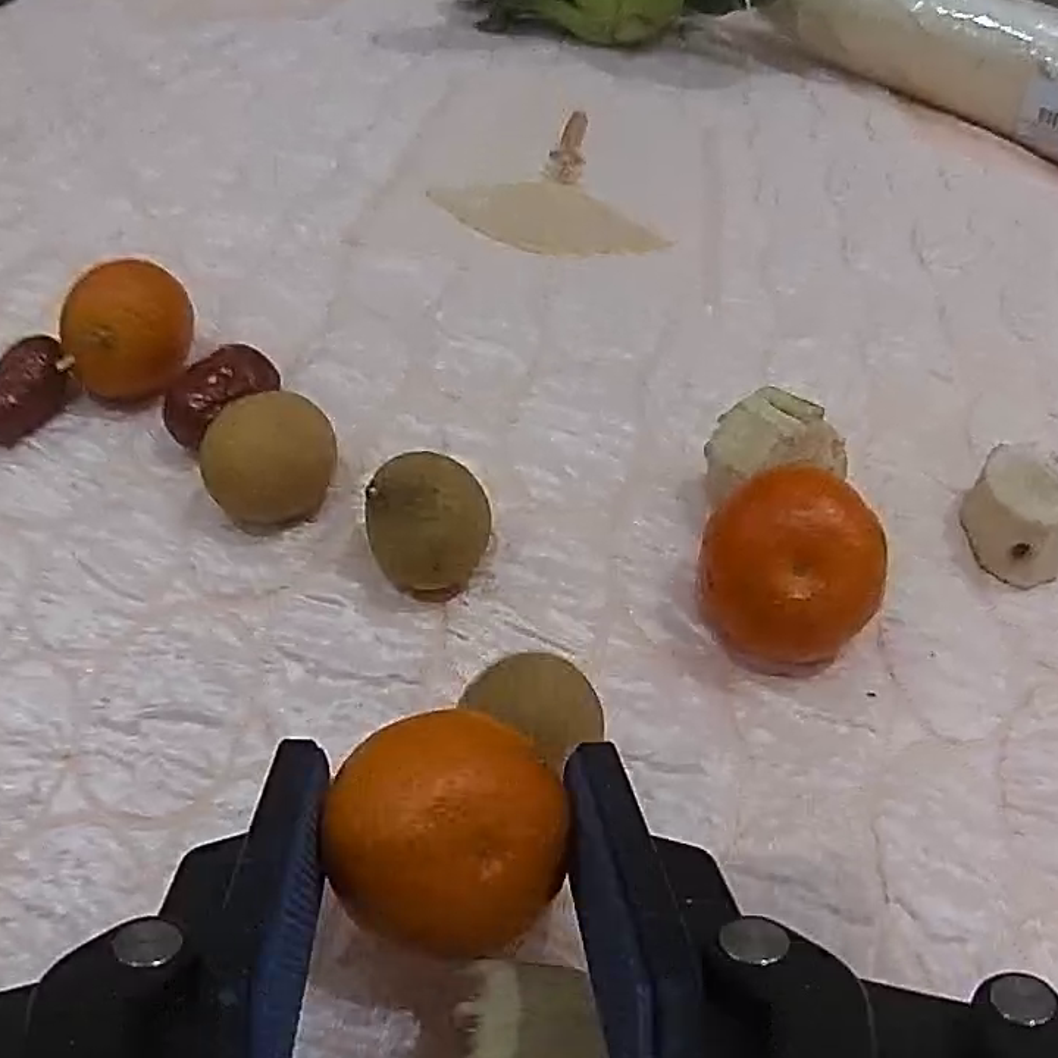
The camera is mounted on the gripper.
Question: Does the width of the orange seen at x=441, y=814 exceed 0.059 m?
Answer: No

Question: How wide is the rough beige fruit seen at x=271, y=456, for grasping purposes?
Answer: About 0.028 m.

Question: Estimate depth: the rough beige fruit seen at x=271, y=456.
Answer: Roughly 0.172 m from the viewpoint.

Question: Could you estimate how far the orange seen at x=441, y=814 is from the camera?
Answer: Looks like 0.105 m.

